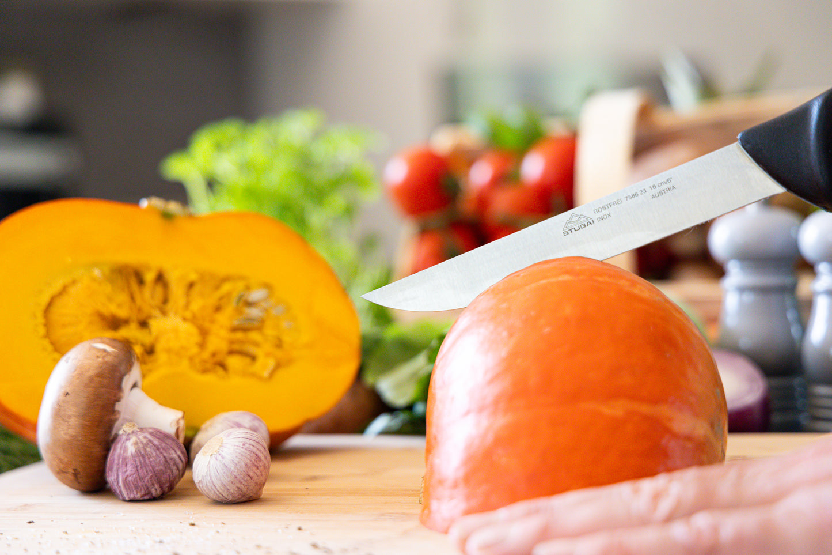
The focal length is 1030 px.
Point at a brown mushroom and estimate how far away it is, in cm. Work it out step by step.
Position in the image: (94, 411)
Edges: (57, 478), (129, 346)
Size in the image = sqrt((129 - 57)^2 + (478 - 346)^2) = 150 px
Physical size ≈ 6.9 cm
Distance = focal length * physical size / size in the image = 1030 * 6.9 / 150 = 47.4 cm
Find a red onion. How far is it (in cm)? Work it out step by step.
Position in the image: (744, 392)
Edges: (729, 351), (756, 431)
Size in the image = sqrt((756 - 729)^2 + (431 - 351)^2) = 84 px
Physical size ≈ 4.8 cm
Distance = focal length * physical size / size in the image = 1030 * 4.8 / 84 = 58.9 cm
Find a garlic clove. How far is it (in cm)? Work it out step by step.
Position in the image: (145, 463)
Edges: (106, 476), (184, 448)
Size in the image = sqrt((184 - 106)^2 + (476 - 448)^2) = 83 px
Physical size ≈ 3.8 cm
Distance = focal length * physical size / size in the image = 1030 * 3.8 / 83 = 47.2 cm
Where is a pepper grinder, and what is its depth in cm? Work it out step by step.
Position in the image: (763, 301)
Edges: (748, 206), (786, 431)
Size in the image = sqrt((786 - 748)^2 + (431 - 206)^2) = 228 px
Physical size ≈ 13.9 cm
Distance = focal length * physical size / size in the image = 1030 * 13.9 / 228 = 62.8 cm
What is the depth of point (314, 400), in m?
0.57
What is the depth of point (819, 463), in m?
0.37
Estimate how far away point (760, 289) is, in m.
0.63
